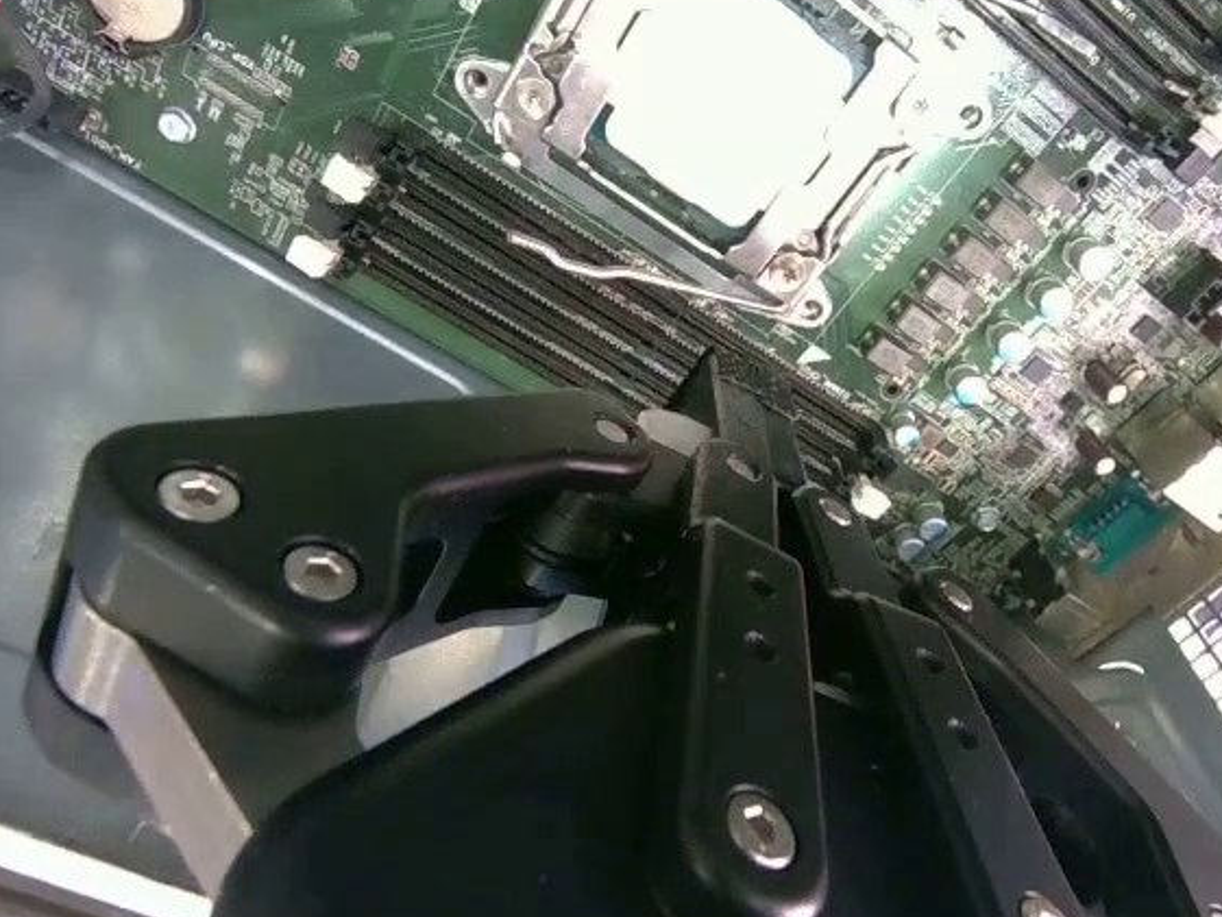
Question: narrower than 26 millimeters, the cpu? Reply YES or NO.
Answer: NO.

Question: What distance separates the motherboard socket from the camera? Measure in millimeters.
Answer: 187

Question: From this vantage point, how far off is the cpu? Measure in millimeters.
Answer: 182

